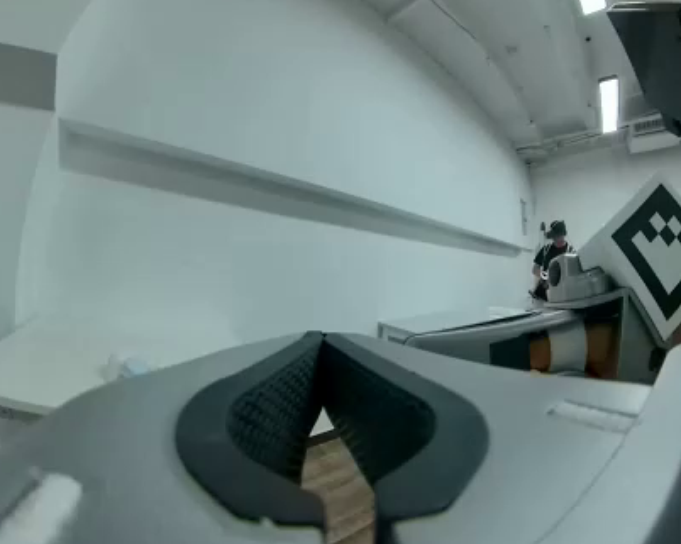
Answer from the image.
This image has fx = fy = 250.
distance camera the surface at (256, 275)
114.4cm
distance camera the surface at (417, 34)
161.3cm
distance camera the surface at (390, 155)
146.7cm
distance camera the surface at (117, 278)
77.9cm
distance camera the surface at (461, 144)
214.0cm
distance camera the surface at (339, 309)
147.1cm
